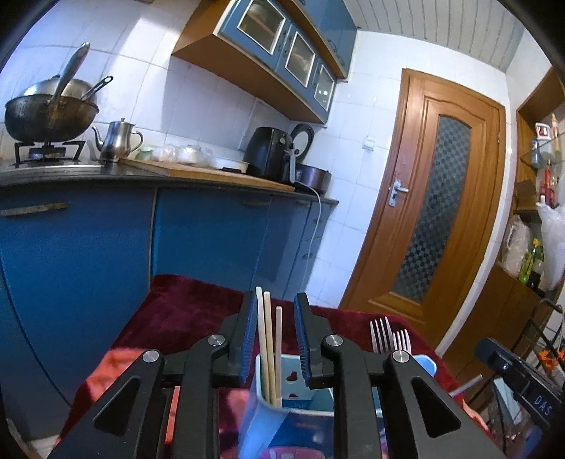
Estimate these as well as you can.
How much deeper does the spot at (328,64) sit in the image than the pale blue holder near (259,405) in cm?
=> Roughly 98.3 centimetres
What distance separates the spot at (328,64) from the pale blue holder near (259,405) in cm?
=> Roughly 167.4 centimetres
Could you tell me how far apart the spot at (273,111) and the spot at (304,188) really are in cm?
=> Roughly 64.6 centimetres
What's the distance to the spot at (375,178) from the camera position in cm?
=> Roughly 130.0 centimetres
